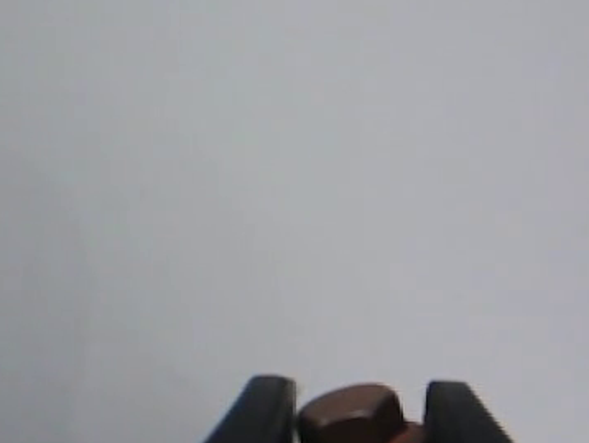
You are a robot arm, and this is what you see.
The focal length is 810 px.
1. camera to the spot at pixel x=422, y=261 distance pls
About 0.494 meters.
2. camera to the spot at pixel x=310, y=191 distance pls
About 0.506 meters.
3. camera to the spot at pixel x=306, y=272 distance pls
About 0.513 meters.
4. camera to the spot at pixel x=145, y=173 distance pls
About 0.530 meters.
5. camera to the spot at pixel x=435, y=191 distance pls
About 0.488 meters.
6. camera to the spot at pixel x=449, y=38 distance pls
About 0.485 meters.
